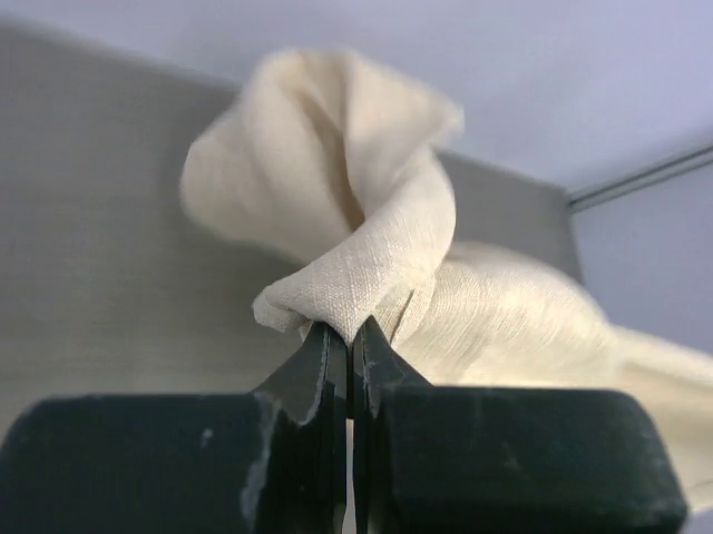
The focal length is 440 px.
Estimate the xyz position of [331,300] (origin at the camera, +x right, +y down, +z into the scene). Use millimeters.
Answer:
(-7, 9, 124)

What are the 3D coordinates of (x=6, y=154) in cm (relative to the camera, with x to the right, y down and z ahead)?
(-28.2, -9.3, 34.7)

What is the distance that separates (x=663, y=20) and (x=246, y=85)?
440mm

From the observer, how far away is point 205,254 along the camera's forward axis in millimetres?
417

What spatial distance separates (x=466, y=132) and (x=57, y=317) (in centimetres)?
54.2

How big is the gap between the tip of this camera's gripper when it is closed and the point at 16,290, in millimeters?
317

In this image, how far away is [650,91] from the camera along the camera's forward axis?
0.56 m

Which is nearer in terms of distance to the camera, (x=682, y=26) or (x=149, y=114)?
(x=149, y=114)

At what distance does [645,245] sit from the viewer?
774 millimetres

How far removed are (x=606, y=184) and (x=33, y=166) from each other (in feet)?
2.88

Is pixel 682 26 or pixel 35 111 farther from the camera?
pixel 682 26

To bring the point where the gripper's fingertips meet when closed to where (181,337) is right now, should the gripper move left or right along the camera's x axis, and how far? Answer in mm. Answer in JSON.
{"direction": "left", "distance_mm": 154}

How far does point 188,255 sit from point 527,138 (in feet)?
1.69

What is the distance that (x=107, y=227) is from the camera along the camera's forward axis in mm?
376

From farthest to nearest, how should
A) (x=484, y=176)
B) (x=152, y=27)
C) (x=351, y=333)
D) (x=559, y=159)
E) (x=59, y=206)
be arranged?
(x=559, y=159) → (x=484, y=176) → (x=152, y=27) → (x=59, y=206) → (x=351, y=333)

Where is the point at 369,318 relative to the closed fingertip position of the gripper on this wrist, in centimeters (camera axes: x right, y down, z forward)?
(0.7, -0.3, -1.7)

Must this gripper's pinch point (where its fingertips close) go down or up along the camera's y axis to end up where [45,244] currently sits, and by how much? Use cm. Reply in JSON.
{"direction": "up", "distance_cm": 3.9}

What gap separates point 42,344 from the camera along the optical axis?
13.14 inches

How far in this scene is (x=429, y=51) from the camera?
470 mm

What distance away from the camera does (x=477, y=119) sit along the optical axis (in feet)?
1.97

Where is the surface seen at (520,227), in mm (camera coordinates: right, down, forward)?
(263, -68, 703)

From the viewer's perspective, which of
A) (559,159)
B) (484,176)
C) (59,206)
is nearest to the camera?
(59,206)

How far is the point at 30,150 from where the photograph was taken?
35.7 centimetres

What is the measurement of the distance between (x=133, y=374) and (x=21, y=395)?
0.07m

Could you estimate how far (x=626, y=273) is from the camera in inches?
31.35

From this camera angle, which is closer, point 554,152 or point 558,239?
point 554,152

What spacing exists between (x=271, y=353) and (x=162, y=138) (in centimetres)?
23.3
